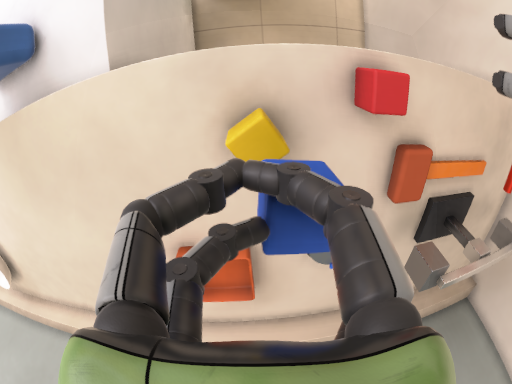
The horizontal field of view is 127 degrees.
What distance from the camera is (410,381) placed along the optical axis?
0.068ft

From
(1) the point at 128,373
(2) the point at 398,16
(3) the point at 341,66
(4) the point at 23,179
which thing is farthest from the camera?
(2) the point at 398,16

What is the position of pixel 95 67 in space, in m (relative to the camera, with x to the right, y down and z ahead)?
(-0.298, -0.231, 0.312)

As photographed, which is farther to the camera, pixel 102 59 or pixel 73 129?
pixel 102 59

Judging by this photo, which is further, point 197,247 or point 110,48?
point 110,48

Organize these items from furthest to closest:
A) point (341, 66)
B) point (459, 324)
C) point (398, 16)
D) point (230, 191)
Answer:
point (398, 16)
point (459, 324)
point (341, 66)
point (230, 191)

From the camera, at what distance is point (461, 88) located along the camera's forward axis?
9.30 inches

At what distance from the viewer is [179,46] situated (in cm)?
73.7

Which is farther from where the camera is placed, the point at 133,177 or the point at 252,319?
the point at 252,319

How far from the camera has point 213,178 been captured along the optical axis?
99 mm

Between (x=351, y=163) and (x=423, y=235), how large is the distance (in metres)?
0.244

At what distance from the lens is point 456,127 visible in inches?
10.66

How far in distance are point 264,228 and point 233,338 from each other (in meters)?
0.460

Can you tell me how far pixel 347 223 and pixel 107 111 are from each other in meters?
0.303

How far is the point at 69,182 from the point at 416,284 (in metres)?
0.565

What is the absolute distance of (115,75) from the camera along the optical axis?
22.1 centimetres

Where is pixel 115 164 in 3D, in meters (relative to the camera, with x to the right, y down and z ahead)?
(-0.197, -0.039, 0.281)

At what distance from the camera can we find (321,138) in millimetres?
280

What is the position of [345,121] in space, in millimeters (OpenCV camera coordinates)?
(113, -89, 269)

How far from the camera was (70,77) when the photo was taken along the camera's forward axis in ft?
1.022

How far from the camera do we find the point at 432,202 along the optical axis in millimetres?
330

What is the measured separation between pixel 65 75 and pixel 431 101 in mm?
646

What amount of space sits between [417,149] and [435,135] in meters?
0.066
